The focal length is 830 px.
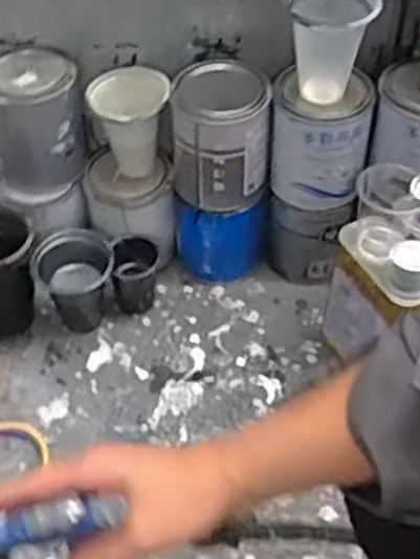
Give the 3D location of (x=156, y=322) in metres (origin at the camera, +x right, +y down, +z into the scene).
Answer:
(-0.066, 0.053, 1.024)

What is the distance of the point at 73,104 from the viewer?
0.924 meters

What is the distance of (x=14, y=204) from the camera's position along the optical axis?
3.231ft

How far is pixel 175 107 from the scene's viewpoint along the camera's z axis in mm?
853

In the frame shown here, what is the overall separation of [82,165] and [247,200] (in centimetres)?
19.9

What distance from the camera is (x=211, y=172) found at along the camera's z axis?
922mm

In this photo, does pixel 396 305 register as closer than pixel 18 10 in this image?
Yes

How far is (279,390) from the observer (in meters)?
0.959

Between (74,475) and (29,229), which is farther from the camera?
(29,229)

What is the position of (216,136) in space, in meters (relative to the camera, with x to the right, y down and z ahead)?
(0.006, -0.152, 0.879)

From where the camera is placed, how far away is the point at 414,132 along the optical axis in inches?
34.51

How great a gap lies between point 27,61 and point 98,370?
36.5cm

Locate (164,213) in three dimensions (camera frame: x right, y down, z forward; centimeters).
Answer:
(-5.5, -8.0, 99.6)

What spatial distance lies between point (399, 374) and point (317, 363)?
50.2 centimetres

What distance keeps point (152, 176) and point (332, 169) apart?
0.212m

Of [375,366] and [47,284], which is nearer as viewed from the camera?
[375,366]

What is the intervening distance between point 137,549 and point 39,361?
51.4cm

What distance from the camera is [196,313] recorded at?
103.3 centimetres

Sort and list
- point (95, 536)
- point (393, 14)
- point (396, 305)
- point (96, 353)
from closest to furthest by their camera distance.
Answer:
point (95, 536)
point (396, 305)
point (393, 14)
point (96, 353)

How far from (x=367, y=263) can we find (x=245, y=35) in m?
0.300

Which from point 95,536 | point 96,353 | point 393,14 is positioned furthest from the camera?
point 96,353

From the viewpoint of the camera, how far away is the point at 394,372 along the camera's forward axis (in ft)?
1.578

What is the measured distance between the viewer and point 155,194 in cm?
97.9
